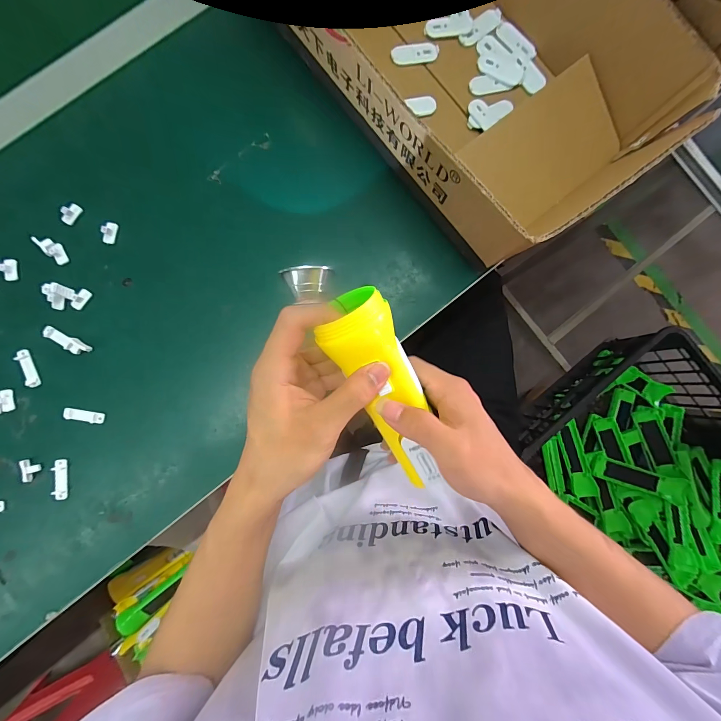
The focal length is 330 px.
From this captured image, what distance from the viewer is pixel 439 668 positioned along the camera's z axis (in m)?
0.182

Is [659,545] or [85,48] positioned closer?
[85,48]

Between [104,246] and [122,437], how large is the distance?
191 mm

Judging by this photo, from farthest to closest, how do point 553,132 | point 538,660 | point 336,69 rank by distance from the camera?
1. point 553,132
2. point 336,69
3. point 538,660

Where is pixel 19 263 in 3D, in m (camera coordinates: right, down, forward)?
(-0.339, -0.096, 0.328)

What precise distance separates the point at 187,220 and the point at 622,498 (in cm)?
89.0

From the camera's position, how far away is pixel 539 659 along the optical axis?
0.179 metres

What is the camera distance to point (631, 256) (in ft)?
3.833

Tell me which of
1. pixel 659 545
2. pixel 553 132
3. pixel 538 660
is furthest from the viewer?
pixel 659 545

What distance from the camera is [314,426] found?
7.91 inches

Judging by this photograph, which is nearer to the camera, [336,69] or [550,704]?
[550,704]

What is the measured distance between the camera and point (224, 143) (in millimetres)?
338

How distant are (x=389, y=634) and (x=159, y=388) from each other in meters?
0.287

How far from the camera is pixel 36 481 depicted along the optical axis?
12.38 inches

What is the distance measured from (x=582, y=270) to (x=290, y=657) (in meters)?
1.424

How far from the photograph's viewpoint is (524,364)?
44.43 inches

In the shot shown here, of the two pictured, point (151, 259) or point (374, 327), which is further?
point (151, 259)

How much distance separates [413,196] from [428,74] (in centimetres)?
13.2

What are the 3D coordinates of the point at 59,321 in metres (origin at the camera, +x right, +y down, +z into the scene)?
(-0.295, -0.039, 0.323)

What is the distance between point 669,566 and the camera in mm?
646

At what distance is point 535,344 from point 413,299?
3.023ft

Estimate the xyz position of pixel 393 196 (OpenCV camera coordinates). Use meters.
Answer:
(0.034, -0.171, 0.343)

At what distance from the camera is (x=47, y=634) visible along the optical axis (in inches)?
46.23
